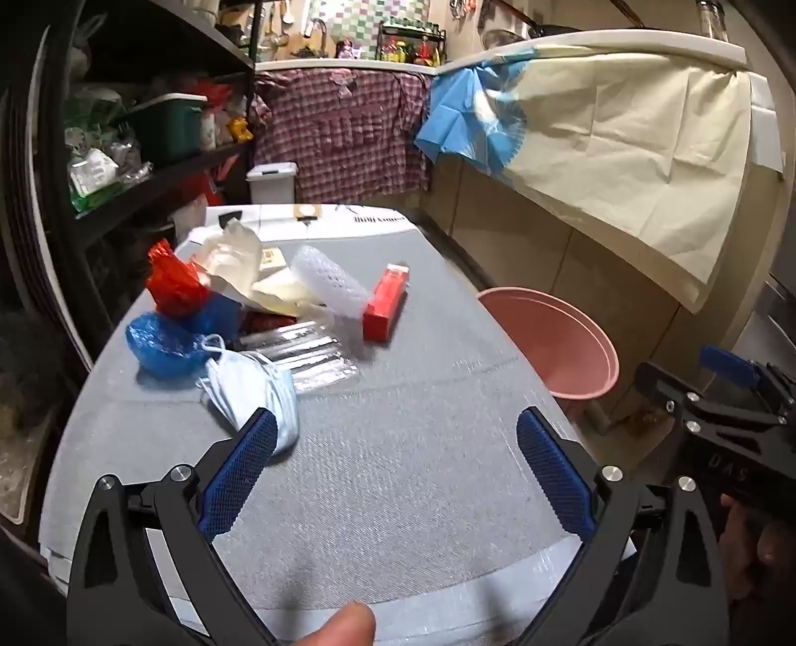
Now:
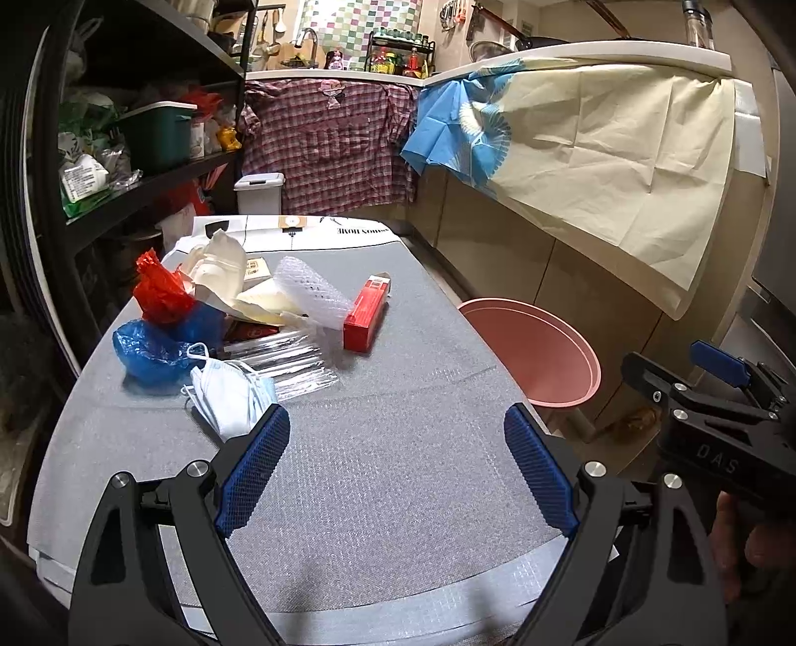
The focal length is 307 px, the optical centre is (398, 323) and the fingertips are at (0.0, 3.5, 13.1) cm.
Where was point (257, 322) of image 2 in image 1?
[274, 313]
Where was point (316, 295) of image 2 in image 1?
[334, 285]
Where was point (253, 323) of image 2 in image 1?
[270, 314]
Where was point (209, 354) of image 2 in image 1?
[225, 346]
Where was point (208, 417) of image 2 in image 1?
[224, 410]
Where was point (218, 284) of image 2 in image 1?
[234, 275]
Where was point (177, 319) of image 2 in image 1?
[192, 311]
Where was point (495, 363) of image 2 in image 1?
[516, 355]
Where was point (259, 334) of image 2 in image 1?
[277, 324]
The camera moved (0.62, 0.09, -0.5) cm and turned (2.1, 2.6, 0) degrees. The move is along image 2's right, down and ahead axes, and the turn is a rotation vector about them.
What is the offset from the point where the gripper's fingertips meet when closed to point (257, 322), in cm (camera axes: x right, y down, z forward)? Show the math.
In image 1: (274, 313)
Lens distortion: small
Without the rotation = (274, 313) rotated by (-2.1, -2.6, 0) degrees = (258, 324)
Disparity in y = 324 - 322 = 2 px, too small to triangulate
Estimated depth ≈ 29.0 cm
Right of the camera ≈ -14.4 cm
Down from the camera ≈ -0.1 cm
Offset = (right, down, depth) - fingertips = (-14.4, -0.1, 29.0) - (0.0, 3.5, 13.1) = (-14.4, -3.6, 15.9) cm
If I closed now, would that point be between the fingertips? no
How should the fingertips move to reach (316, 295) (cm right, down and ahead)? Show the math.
In image 1: (334, 285)
Lens distortion: small
Without the rotation = (334, 285) rotated by (-2.1, -2.6, 0) degrees = (320, 296)
Disparity in x = 320 - 316 = 4 px, too small to triangulate
Estimated depth ≈ 27.5 cm
Right of the camera ≈ -7.6 cm
Down from the camera ≈ -2.6 cm
Offset = (right, down, depth) - fingertips = (-7.6, -2.6, 27.5) - (0.0, 3.5, 13.1) = (-7.6, -6.1, 14.4) cm
If I closed now, would that point be between the fingertips? no
